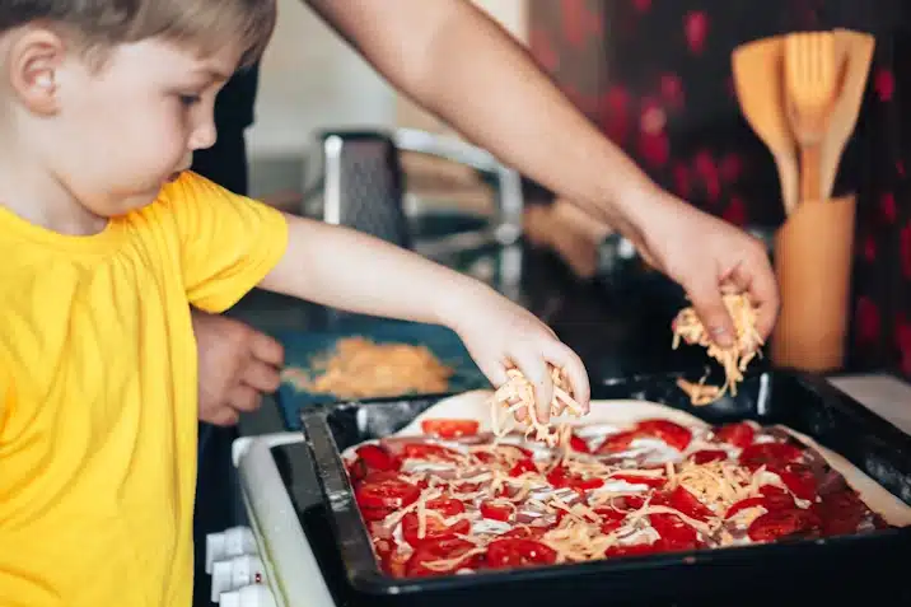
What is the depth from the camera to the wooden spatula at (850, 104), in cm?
148.4
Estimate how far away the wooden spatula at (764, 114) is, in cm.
155.4
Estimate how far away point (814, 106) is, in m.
1.482
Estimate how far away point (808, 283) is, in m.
1.566
